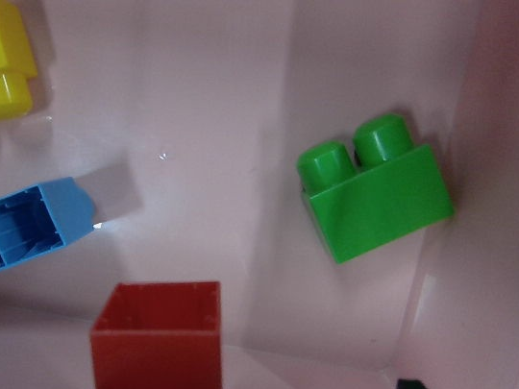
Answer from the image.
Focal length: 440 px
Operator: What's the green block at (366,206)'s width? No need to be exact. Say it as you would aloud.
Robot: six centimetres
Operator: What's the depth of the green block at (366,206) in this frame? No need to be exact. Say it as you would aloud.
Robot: twenty-two centimetres
